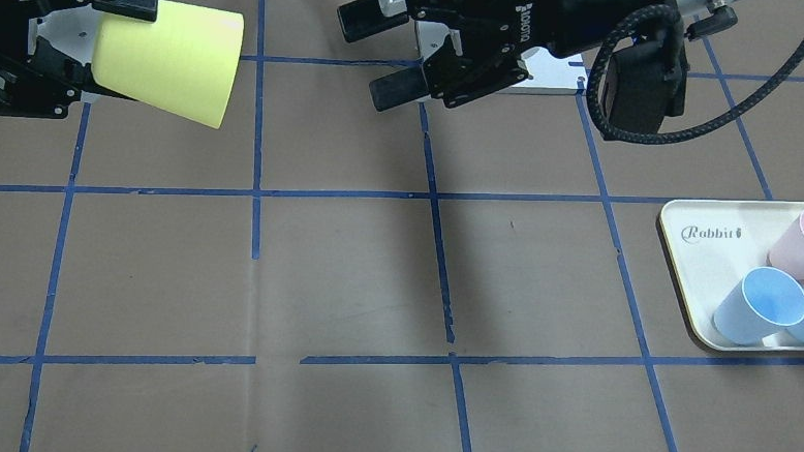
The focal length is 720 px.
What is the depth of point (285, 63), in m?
1.089
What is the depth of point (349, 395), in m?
0.836
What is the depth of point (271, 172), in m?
0.988
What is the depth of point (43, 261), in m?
0.907
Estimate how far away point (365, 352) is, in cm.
86.0
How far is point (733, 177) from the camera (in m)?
1.027
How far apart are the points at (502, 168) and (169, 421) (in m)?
0.563
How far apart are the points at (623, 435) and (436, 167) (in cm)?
41.7
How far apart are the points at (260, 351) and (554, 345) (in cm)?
35.8
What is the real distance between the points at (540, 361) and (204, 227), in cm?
45.4
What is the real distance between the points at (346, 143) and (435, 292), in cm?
26.0
